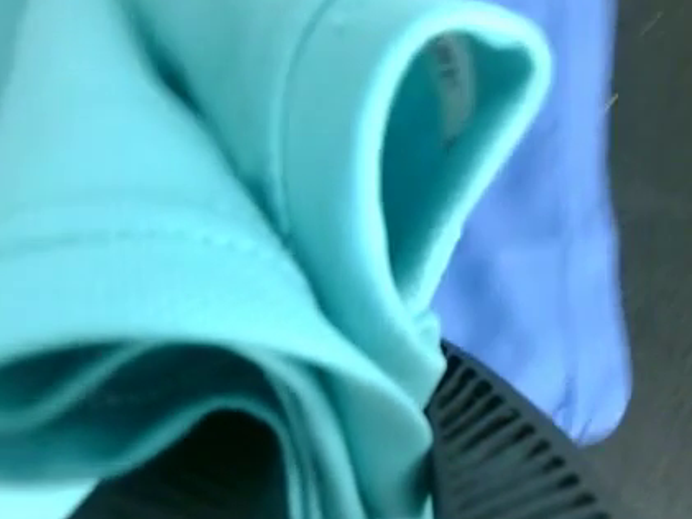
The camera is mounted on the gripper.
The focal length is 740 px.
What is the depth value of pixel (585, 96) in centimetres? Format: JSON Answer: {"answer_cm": 23.4}
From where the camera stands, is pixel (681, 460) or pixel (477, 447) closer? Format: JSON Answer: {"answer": "pixel (477, 447)"}
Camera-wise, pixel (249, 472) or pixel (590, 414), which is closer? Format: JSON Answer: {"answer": "pixel (249, 472)"}
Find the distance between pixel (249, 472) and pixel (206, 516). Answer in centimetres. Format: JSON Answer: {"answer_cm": 0.8}
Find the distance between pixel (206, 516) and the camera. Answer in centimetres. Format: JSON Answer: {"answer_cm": 8.9}
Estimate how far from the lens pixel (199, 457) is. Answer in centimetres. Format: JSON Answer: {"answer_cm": 9.8}
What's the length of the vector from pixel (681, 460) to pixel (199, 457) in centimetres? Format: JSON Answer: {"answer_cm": 19.8}
